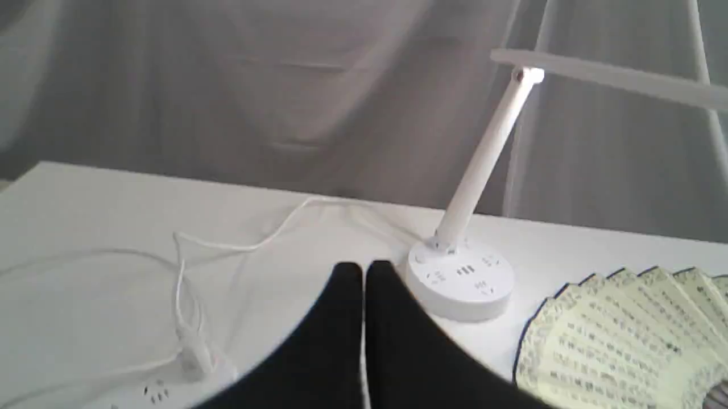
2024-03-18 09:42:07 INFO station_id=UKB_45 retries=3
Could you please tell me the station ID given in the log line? The station ID in the log line is UKB_45.
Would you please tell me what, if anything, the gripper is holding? Nothing that can be seen.
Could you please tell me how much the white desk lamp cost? I'm sorry, but I can't tell the lamp's price from a photo.
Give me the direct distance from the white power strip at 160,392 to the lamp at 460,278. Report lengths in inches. ~14.8 inches
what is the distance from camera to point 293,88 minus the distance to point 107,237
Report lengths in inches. ~34.4 inches
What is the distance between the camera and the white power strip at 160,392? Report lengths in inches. ~18.7 inches
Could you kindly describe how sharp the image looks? Somewhat soft and blurry.
